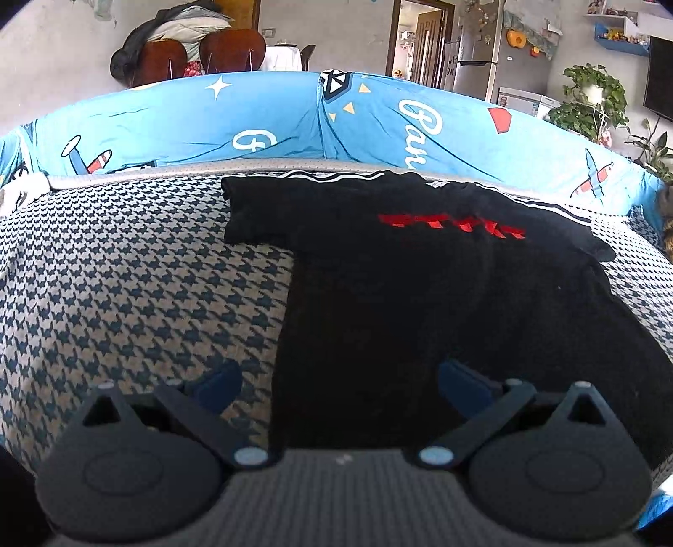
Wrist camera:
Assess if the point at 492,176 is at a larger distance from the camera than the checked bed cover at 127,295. Yes
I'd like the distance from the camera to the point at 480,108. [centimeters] Its depth is about 48.7 centimeters.
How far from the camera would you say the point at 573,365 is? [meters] I'd say 0.206 meters.
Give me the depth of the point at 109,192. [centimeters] Its depth is about 39.2 centimeters.
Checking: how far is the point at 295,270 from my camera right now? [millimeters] The point at 295,270 sits about 276 millimeters away.
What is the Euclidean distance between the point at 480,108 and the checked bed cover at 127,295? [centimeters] Around 63.0 centimeters.
